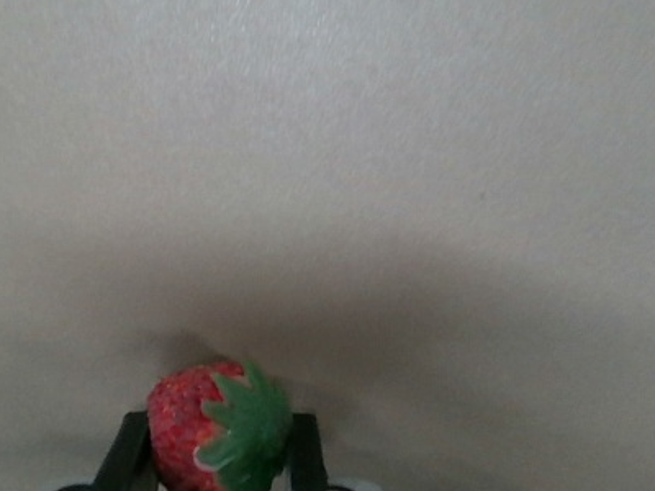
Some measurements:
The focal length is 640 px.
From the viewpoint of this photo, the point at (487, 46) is 15cm away.
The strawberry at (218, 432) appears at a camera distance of 14cm.
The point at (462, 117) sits 15cm from the camera.
